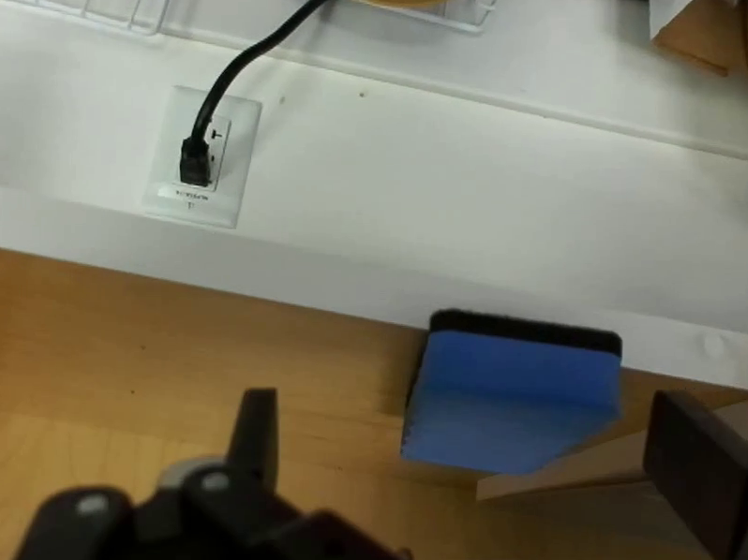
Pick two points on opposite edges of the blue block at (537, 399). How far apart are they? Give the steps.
Real size: about 5.4 cm
Edges: (415, 384), (618, 410)
Apparent size = sqrt((618 - 415)^2 + (410 - 384)^2) = 205 px
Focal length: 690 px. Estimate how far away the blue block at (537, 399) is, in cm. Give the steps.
Distance from the camera = focal length * real size / apparent size = 690 * 5.4 / 205 = 18.2 cm
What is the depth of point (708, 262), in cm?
59.0
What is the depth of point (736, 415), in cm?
22.2
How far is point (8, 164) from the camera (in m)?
0.538
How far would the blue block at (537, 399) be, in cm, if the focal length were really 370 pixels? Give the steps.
Distance from the camera = focal length * real size / apparent size = 370 * 5.4 / 205 = 9.7 cm
